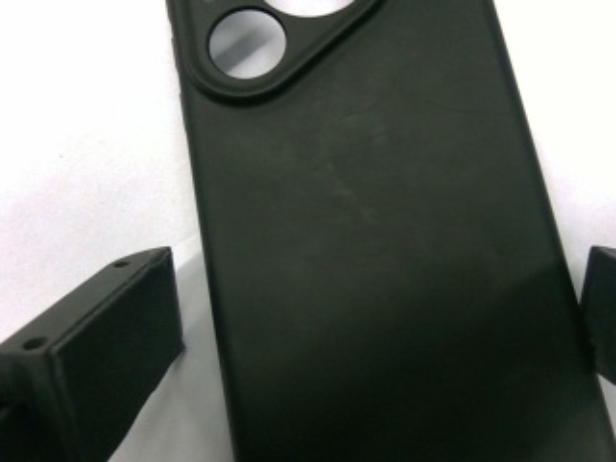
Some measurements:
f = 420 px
In this image, is pixel <385, 436> over 0.06 m away from the camera? Write 1 for yes and 0 for no.
Answer: 1
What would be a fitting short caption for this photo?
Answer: Black phone case between gripper fingers
Give me the direct distance from pixel <576, 384> to the black phone case near <370, 239>. Reply in plain English.
Answer: Around 0.05 m.
ok so the black phone case near <370, 239> and pixel <129, 41>, which one is further away from the camera in this shot
Reply in plain English.
Answer: Farther: pixel <129, 41>
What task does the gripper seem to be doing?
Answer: Picking up or placing a phone case
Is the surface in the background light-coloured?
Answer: Yes, it's whitish
